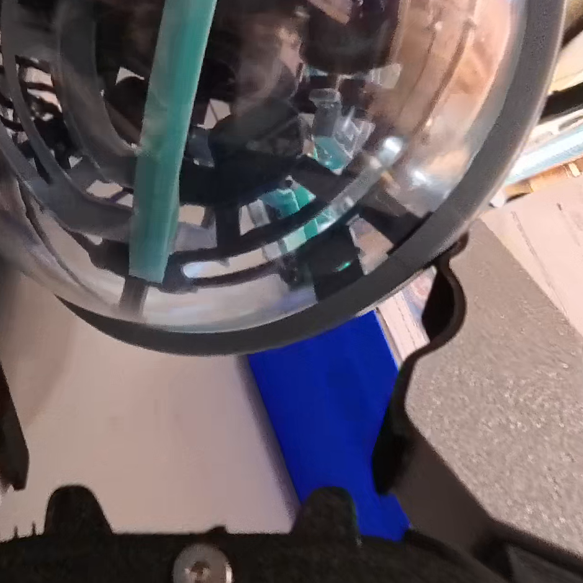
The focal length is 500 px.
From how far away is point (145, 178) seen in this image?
79 millimetres

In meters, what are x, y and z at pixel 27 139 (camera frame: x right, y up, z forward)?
(-0.050, 0.029, 0.085)

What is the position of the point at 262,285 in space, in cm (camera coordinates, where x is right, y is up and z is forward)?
(-0.7, 0.2, 9.8)

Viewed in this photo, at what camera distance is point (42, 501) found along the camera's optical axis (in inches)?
5.46

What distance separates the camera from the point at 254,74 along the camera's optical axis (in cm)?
8.2

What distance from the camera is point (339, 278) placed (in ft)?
0.329

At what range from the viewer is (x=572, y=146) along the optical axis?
429.9 centimetres

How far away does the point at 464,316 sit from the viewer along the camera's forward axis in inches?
3.70

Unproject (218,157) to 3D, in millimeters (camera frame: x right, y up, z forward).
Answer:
(-13, 24, 84)

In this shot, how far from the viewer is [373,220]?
3.80 inches

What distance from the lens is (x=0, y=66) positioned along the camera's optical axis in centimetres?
8.1

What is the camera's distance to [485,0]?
0.091 m

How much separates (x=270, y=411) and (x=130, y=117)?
13.40 inches
